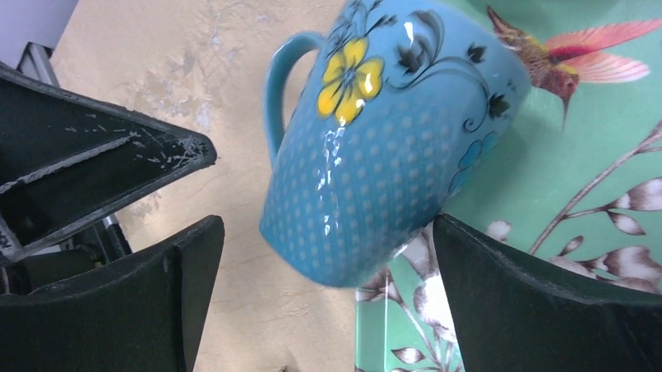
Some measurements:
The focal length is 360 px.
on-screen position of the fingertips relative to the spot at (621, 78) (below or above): below
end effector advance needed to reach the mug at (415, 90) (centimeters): 1
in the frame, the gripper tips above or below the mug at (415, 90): below
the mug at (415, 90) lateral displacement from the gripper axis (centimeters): 3 to the right
